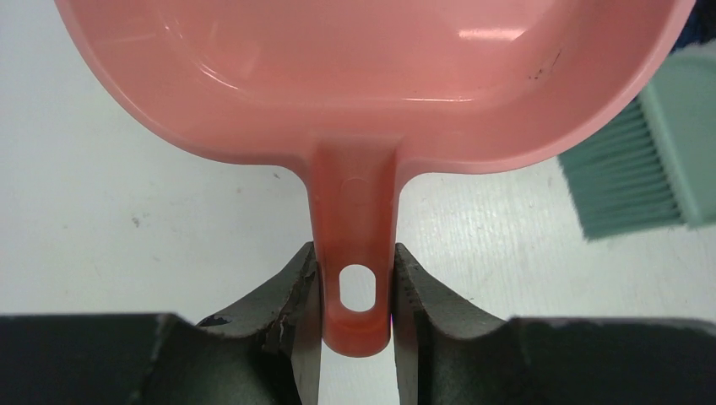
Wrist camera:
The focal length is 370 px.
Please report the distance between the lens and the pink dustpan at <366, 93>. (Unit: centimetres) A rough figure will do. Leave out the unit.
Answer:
13
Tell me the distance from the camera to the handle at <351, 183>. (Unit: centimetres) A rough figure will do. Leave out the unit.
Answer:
12
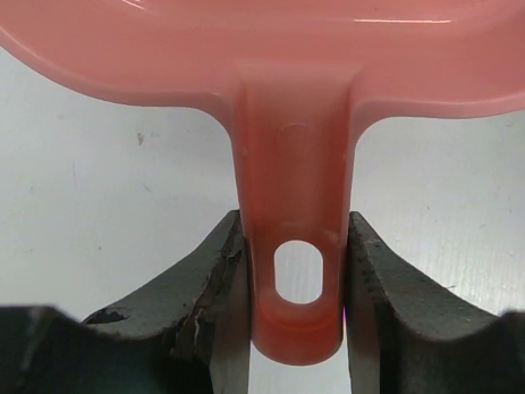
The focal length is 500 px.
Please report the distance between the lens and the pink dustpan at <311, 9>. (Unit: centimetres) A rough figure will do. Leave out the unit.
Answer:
13
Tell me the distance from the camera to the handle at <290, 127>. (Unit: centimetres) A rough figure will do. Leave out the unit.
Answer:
11
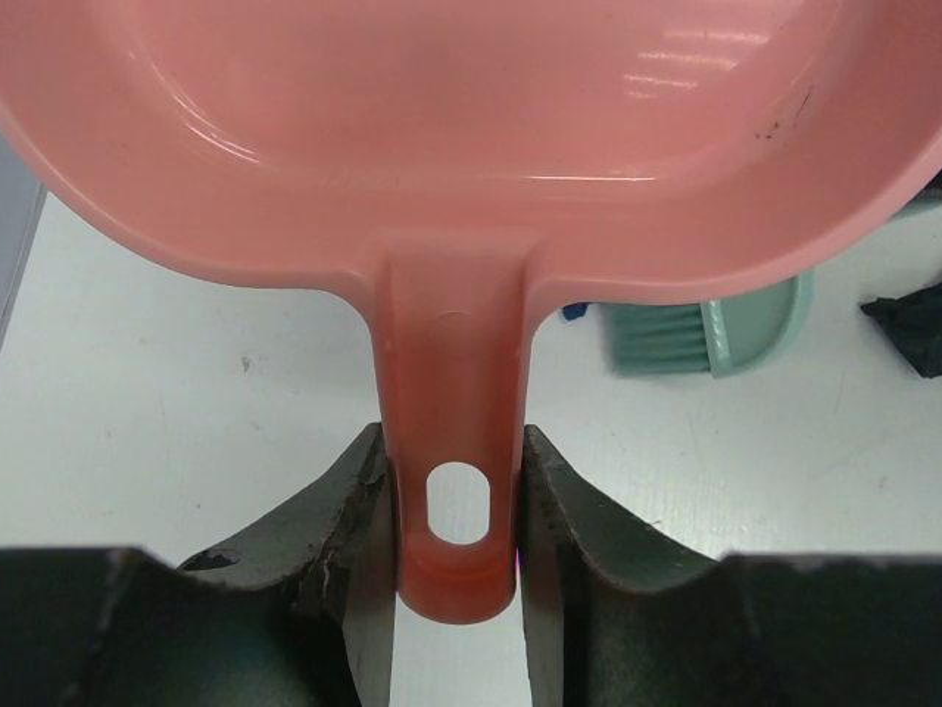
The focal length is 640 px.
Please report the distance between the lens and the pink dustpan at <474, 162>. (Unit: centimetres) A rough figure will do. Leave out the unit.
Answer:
13
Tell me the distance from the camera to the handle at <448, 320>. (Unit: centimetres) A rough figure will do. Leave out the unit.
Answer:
11
